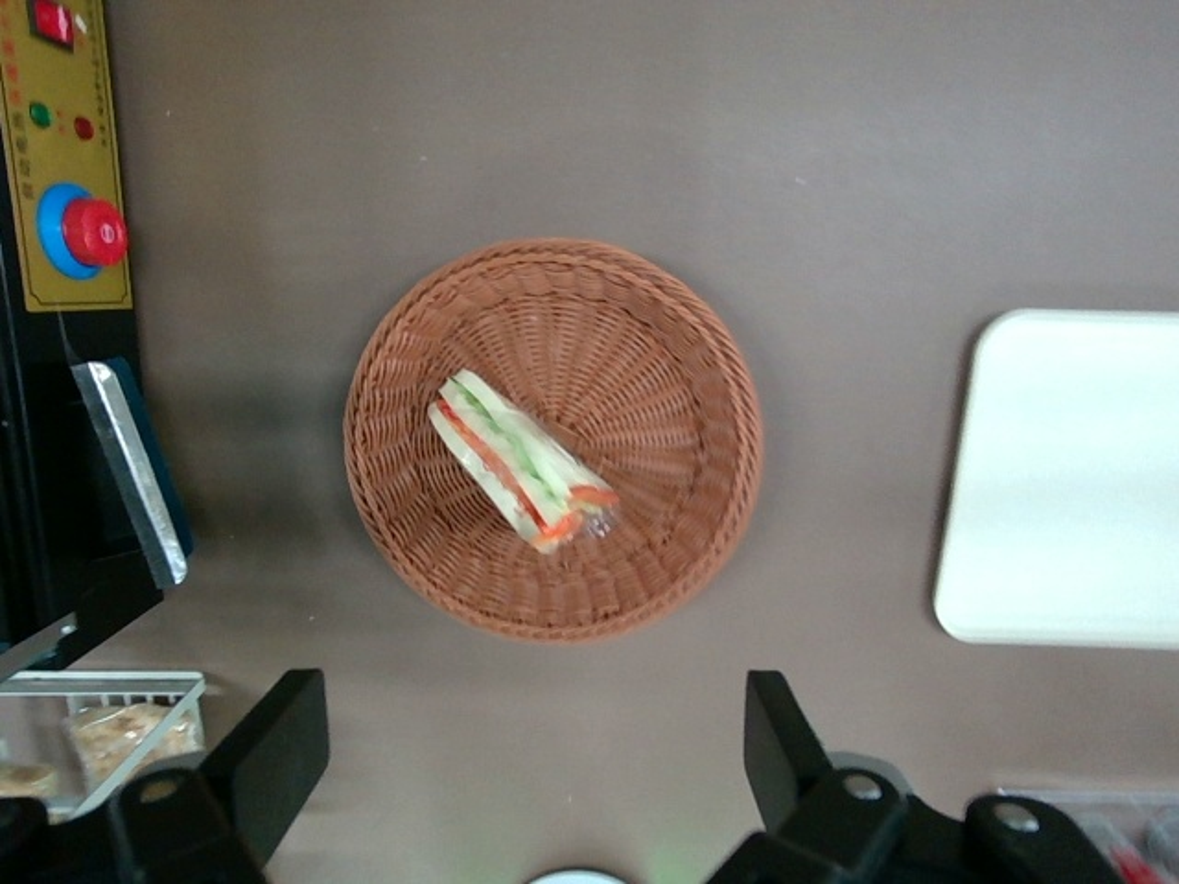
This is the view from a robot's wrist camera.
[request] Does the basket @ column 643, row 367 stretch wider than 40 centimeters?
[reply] nope
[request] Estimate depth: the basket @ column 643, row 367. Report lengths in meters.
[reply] 0.52 meters
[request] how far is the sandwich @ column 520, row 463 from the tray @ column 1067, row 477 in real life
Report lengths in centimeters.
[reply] 42 centimeters
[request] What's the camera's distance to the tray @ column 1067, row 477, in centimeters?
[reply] 55 centimeters
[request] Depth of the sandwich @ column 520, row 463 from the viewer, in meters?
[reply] 0.46 meters
